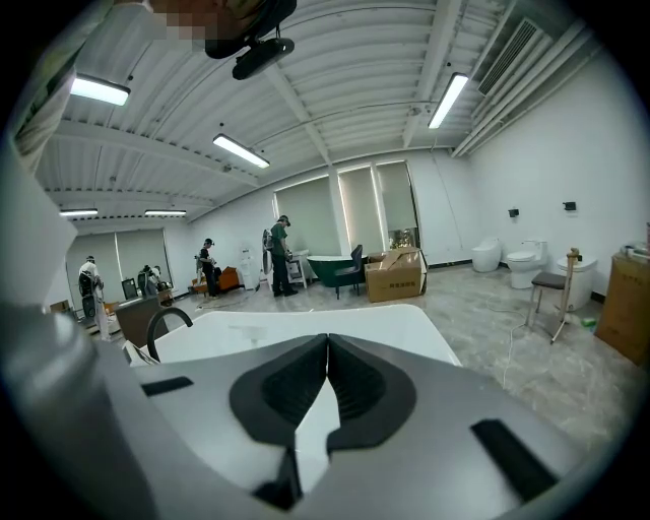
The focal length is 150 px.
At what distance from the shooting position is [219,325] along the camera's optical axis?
3.094ft

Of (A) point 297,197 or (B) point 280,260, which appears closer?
(B) point 280,260

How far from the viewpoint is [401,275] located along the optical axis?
2023mm

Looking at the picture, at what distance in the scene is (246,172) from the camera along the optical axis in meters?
3.12

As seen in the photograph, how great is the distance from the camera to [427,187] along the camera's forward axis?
302.3cm

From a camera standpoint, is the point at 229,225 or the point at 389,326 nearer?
the point at 389,326

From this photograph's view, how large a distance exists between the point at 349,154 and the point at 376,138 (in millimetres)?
668

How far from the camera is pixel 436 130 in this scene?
2.22 meters

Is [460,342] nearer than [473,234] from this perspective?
Yes

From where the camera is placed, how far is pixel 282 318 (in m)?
0.87

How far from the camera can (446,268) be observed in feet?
9.79

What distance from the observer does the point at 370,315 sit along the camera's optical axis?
780mm

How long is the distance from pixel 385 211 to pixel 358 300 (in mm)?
2245

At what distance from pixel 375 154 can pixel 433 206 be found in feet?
5.92

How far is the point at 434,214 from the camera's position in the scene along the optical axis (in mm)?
3094

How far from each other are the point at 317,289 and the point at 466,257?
358.9 cm

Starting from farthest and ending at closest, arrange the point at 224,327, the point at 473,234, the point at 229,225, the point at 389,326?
the point at 229,225 > the point at 473,234 > the point at 224,327 > the point at 389,326

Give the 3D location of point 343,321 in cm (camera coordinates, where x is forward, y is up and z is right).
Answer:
(80.1, -33.2, 6.2)

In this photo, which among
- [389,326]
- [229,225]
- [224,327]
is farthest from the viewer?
[229,225]

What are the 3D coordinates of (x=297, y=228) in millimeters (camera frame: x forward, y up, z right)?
(3996, 850, -931)

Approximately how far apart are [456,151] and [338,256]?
3.64m

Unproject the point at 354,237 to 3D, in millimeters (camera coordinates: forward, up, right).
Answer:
(3729, 559, 556)

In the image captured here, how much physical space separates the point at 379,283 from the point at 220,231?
506.6 centimetres
